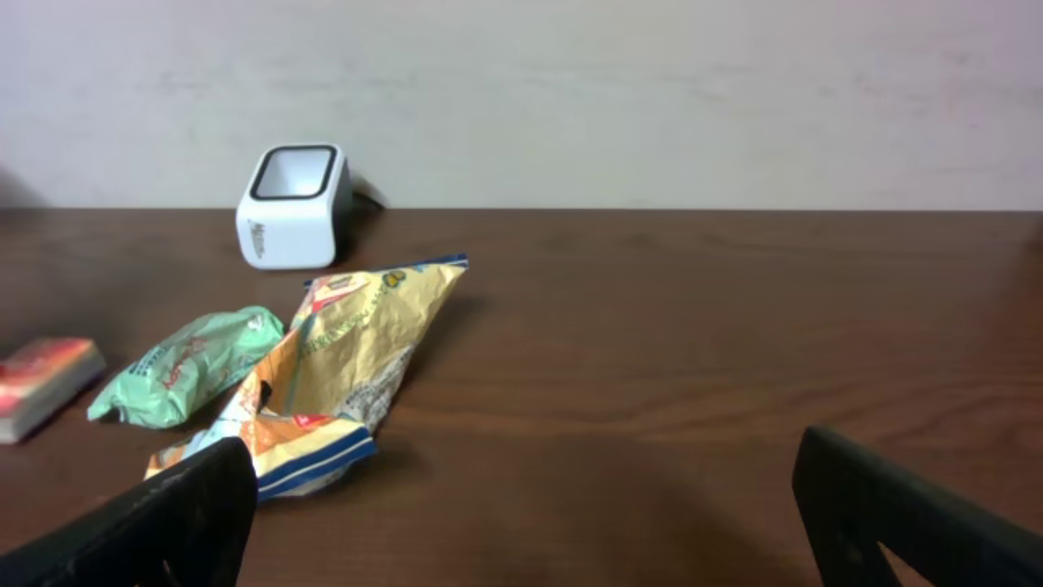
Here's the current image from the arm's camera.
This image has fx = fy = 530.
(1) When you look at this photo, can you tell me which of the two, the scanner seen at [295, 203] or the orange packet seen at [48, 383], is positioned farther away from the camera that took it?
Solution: Farther: the scanner
